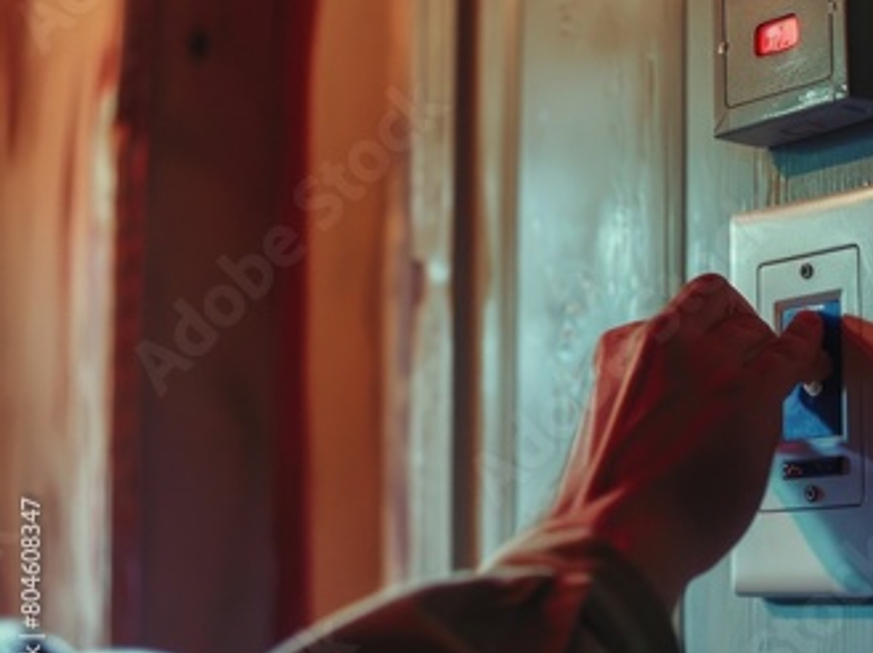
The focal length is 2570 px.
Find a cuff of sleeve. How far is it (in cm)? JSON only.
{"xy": [611, 617], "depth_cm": 83.4}
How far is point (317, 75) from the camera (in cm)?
138.1
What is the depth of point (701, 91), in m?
1.10
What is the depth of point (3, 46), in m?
1.44
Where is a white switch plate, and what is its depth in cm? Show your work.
Pixel: (871, 410)
Edges: (839, 595), (850, 192)
Size in the image = sqrt((850 - 839)**2 + (595 - 192)**2) = 403 px
Physical size ~ 15.7 cm
Distance from the camera = focal length * physical size / size in the image = 2570 * 15.7 / 403 = 100.1 cm
